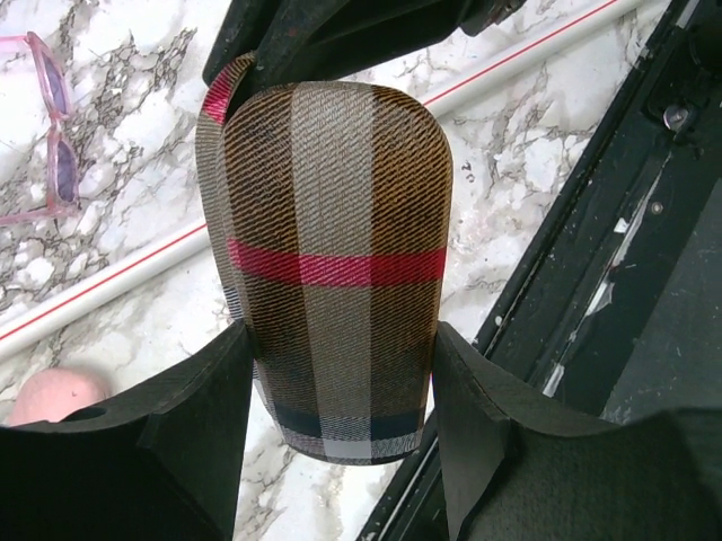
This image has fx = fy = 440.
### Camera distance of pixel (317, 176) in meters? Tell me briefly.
It's about 0.102m away.

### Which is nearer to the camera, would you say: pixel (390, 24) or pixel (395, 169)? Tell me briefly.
Pixel (395, 169) is closest.

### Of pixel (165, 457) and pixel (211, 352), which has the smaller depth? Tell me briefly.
Pretty sure it's pixel (165, 457).

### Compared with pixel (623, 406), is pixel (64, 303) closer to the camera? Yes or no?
Yes

